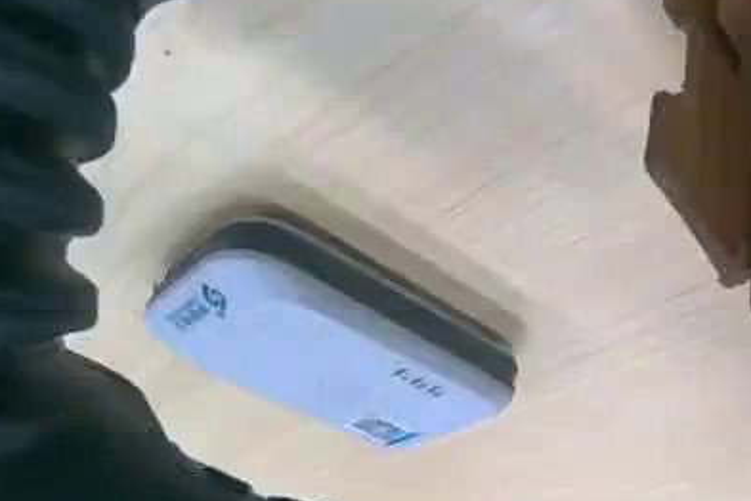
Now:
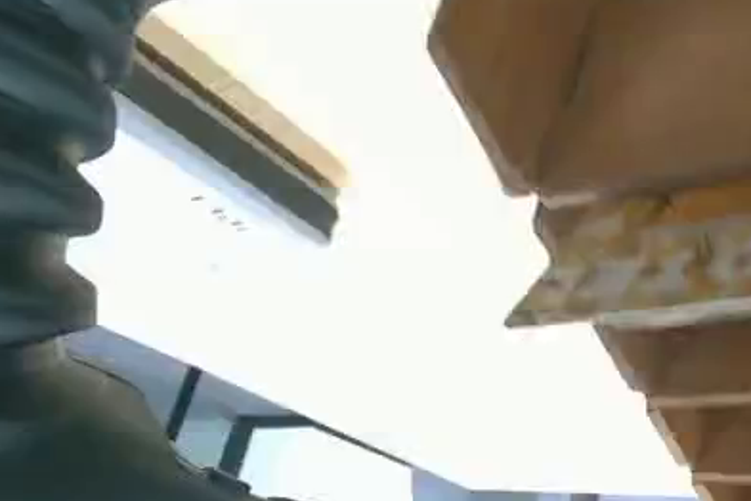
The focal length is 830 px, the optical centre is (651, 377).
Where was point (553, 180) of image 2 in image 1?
out of view
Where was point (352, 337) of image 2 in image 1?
[526, 488]
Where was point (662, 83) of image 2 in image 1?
out of view
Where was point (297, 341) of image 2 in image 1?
out of view
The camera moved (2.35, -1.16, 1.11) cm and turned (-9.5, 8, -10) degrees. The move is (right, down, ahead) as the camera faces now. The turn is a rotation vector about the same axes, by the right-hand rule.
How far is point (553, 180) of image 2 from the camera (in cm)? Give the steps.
In image 1: out of view, so can't triangulate
Depth by eye ≈ 14.6 cm
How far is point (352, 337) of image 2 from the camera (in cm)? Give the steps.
In image 1: (526, 488)
Lens distortion: small
Without the rotation = (526, 488) rotated by (9.5, -8, 10) degrees = (400, 317)
Shift in x = 400 − 352 = 48 px
Pixels from centre = 400 − 651 = -251 px
Depth = (focal length × move right − pixels from centre × move ahead) / shift = (830 × 2.35 − (-251) × 1.11) / 48 = (1950.5 − (-278.61)) / 48 = 2229.11 / 48 = 46.4 cm
